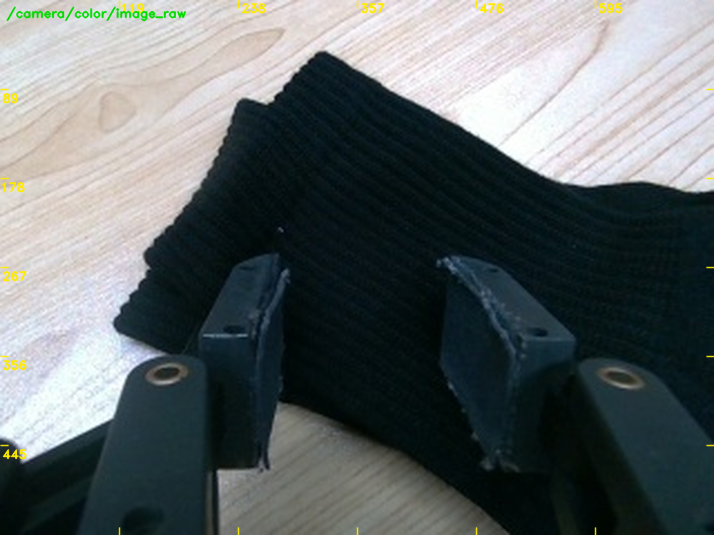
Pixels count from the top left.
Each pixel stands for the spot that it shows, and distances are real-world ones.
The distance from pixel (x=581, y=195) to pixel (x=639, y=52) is 7.3cm.
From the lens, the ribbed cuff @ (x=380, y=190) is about 10.8cm away.
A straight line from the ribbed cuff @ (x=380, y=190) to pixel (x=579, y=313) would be 4.8cm long.
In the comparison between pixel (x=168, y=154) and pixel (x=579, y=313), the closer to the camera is pixel (x=579, y=313).
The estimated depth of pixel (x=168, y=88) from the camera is 14.3cm.
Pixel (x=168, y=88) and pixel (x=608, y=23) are 13.9cm apart.
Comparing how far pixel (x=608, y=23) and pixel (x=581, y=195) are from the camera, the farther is pixel (x=608, y=23).
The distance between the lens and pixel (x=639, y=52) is 15.5cm.
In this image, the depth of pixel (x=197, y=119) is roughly 13.8cm.
